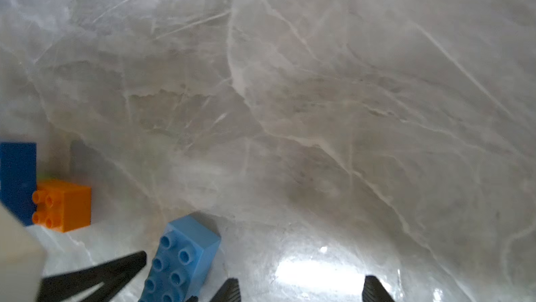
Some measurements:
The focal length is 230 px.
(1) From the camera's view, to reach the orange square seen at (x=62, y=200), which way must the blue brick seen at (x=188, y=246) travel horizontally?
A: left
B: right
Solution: A
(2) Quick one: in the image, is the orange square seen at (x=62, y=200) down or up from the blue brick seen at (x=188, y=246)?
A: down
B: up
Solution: B
